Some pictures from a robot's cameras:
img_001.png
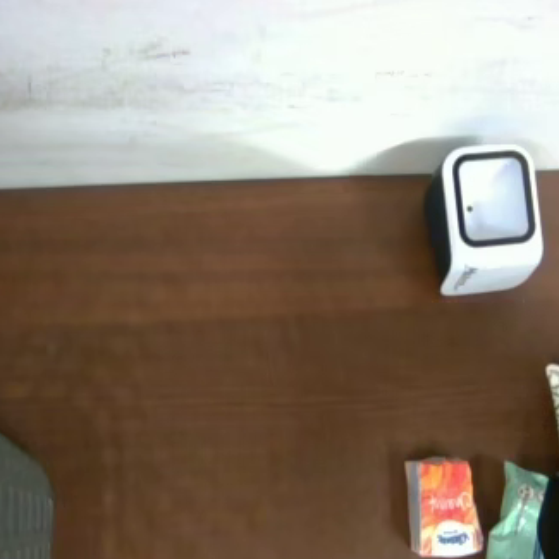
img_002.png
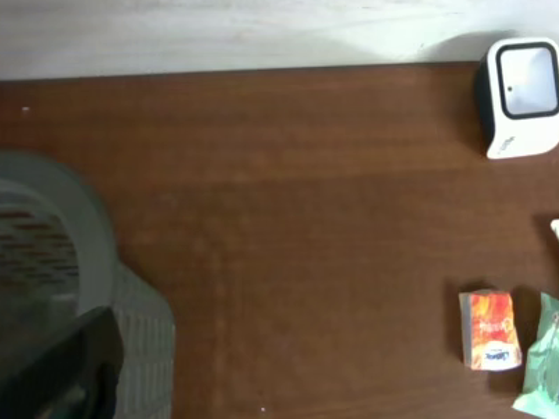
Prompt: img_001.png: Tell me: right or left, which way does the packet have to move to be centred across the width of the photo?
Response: left

